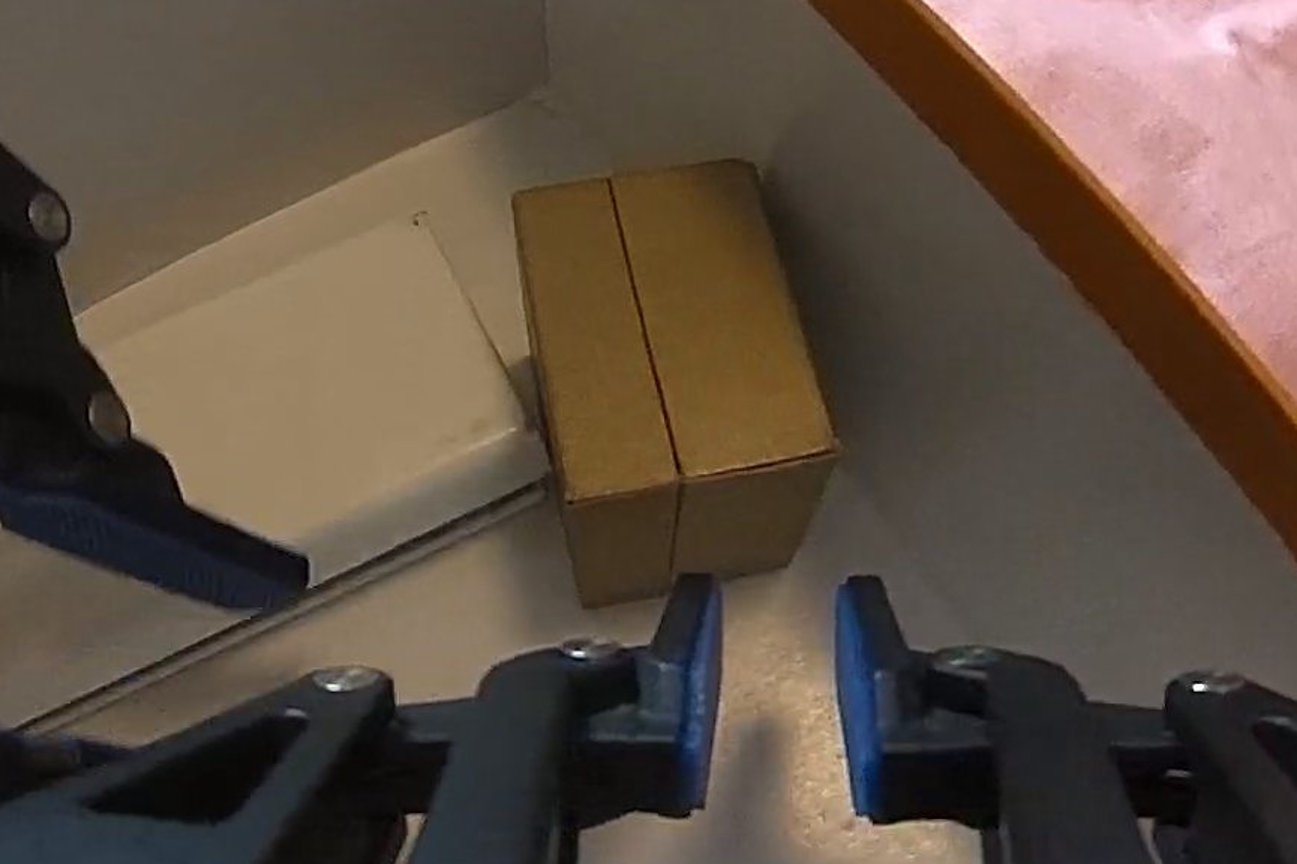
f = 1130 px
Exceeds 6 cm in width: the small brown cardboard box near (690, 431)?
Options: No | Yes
No
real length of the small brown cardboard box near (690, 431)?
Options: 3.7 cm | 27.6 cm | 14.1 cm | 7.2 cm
7.2 cm
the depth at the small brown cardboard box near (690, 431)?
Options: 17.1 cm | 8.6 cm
17.1 cm
